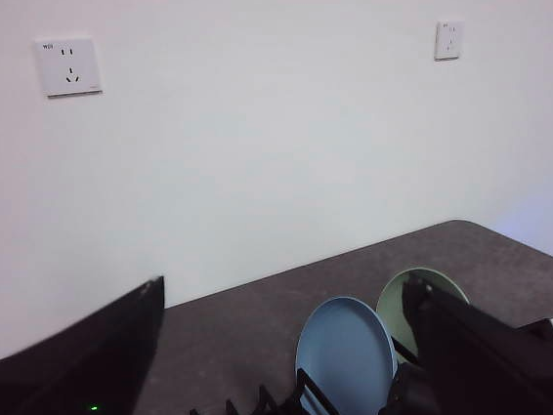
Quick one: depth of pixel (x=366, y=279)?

Approximately 103.8 cm.

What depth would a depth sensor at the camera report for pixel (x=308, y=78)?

Approximately 95.0 cm.

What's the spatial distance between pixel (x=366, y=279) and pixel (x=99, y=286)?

Approximately 58.2 cm.

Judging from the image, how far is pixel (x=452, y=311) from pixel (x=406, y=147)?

Approximately 109.5 cm.

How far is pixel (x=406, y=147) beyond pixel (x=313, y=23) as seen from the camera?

Approximately 22.9 cm.

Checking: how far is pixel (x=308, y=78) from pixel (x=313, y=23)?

Approximately 10.9 cm.

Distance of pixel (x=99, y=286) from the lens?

Approximately 89.6 cm.

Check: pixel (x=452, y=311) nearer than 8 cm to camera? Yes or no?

No.

